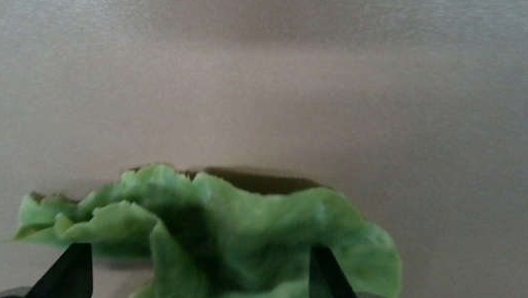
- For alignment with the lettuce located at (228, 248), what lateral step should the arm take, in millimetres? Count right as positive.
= 11
